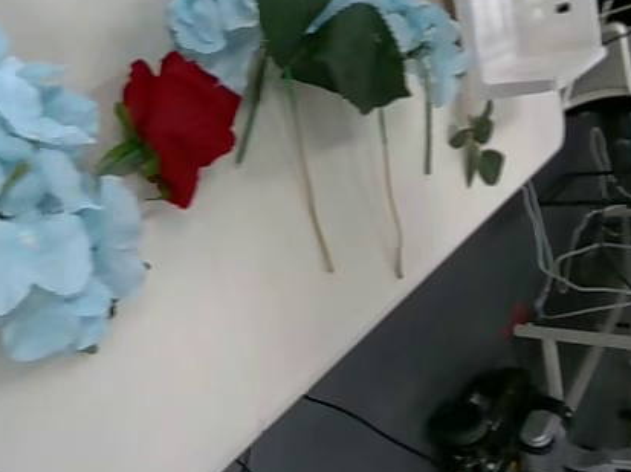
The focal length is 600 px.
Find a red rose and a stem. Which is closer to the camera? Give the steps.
Red rose: pixel (184, 115), depth: about 35.7 cm
Stem: pixel (390, 187), depth: about 64.1 cm
Comparison: 35.7 < 64.1
Closer to the camera: red rose
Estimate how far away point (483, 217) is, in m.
0.820
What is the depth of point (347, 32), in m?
0.465
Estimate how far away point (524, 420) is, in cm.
234.0
